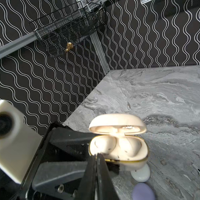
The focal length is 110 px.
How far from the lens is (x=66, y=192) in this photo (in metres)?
0.116

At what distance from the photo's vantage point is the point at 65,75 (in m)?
0.647

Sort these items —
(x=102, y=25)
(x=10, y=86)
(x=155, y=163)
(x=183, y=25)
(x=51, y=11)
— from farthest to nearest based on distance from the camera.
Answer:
(x=102, y=25) → (x=51, y=11) → (x=183, y=25) → (x=10, y=86) → (x=155, y=163)

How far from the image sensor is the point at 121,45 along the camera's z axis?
72.0 cm

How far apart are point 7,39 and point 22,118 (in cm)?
50.3

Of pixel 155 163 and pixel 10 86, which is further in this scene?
pixel 10 86

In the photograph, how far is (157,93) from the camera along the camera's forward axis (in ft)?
1.600

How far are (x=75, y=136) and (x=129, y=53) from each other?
70.7 cm

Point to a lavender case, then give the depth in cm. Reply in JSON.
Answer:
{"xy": [143, 191], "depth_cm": 26.1}

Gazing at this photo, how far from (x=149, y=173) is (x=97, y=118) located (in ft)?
0.893

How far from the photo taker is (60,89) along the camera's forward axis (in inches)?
24.88

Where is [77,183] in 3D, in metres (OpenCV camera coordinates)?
(-0.026, 0.087, 0.127)

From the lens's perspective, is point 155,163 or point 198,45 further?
point 198,45

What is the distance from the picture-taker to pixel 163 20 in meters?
0.520

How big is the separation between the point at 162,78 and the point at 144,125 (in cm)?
52.5

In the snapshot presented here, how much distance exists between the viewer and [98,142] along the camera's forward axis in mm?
99

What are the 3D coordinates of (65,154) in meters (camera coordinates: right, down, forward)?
(-0.046, 0.068, 0.150)

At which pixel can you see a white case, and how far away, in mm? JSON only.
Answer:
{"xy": [118, 124], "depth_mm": 97}

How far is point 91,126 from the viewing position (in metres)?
0.106
